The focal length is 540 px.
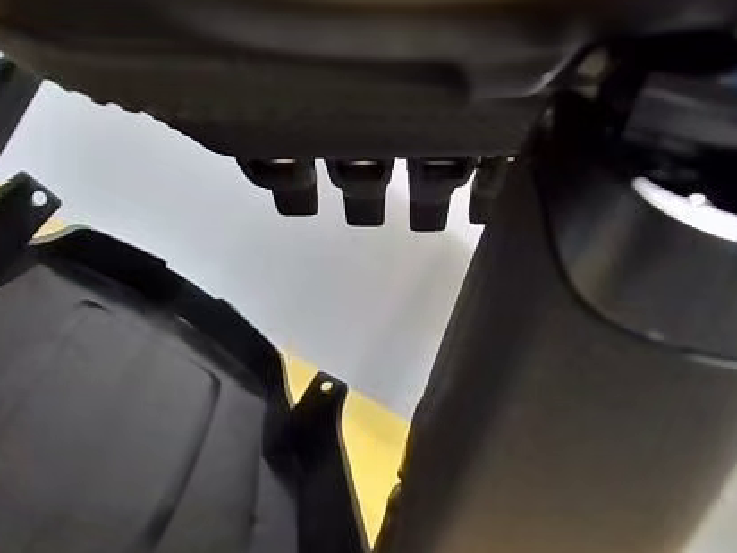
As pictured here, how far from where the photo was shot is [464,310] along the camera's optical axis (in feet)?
0.223

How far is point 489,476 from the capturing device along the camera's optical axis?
6.5 cm

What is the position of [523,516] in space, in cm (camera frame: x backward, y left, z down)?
(-6.6, -1.9, 2.9)

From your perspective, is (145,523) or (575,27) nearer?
(575,27)

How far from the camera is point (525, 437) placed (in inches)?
2.41

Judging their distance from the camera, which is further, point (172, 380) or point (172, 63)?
point (172, 380)

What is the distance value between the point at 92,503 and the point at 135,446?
30 millimetres

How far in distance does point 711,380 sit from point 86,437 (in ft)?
0.631

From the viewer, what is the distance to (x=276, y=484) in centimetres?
21.4

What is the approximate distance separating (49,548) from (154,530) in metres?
0.029

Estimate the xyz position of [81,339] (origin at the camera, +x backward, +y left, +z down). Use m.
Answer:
(-0.233, 0.118, 0.026)

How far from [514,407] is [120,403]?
0.191m

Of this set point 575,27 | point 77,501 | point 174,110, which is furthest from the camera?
point 77,501

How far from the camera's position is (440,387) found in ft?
0.233

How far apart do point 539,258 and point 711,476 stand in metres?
0.032

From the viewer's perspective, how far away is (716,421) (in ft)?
0.179

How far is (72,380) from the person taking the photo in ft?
0.680

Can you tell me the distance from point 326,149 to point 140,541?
0.144m

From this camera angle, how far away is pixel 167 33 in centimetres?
5.4

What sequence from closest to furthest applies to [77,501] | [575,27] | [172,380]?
[575,27], [77,501], [172,380]

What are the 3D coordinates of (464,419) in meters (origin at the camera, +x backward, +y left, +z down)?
(-0.066, -0.012, 0.017)

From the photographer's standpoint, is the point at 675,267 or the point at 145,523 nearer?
the point at 675,267

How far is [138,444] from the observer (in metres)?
0.200
